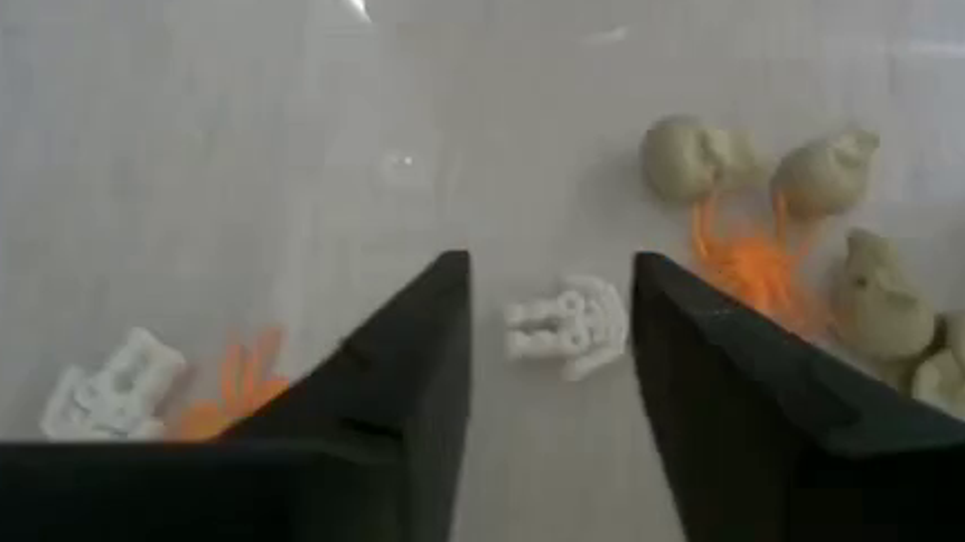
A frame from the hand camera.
The orange spider seen at 751,263 sideways from the fingers: how far? A rough figure will do. right by 0.04 meters
Given the gripper's current pointing direction, how far ahead of the fingertips is the orange spider seen at 751,263? A rough figure will do. approx. 0.03 meters
